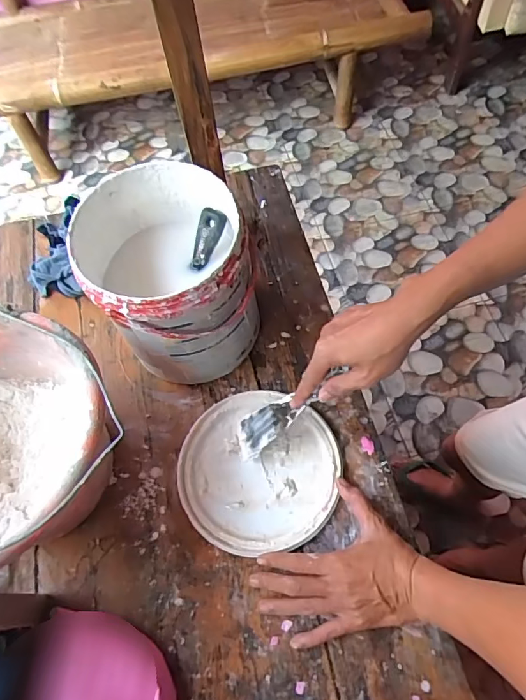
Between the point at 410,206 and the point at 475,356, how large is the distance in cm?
60.9

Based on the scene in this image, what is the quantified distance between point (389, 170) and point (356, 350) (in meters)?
1.544

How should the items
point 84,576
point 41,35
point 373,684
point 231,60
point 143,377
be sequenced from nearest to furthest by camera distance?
point 373,684
point 84,576
point 143,377
point 231,60
point 41,35

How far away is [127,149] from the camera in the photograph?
6.254ft

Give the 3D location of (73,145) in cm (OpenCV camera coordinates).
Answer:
(-77.8, -84.1, 191.6)

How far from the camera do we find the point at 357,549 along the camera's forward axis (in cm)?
45.5

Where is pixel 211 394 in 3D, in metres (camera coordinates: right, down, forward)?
(-0.063, 0.055, 0.572)

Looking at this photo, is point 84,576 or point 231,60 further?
point 231,60

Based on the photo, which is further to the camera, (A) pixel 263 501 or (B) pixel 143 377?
(B) pixel 143 377

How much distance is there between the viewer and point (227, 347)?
531 mm

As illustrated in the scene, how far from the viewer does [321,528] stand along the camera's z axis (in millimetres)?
485

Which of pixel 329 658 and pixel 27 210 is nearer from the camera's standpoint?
pixel 329 658

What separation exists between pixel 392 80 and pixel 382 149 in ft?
1.335

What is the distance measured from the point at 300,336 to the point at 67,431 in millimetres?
300

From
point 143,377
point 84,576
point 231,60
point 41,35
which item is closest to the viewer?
point 84,576

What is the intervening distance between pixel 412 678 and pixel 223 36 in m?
1.933

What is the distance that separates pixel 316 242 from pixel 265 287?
999 mm

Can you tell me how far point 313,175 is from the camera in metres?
1.748

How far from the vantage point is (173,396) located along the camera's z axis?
577 millimetres

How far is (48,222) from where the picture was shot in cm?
71.1

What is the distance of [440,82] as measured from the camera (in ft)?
6.407

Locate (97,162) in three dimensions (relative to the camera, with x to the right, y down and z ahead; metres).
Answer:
(-0.665, -0.758, 1.879)

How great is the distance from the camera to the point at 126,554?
19.50 inches
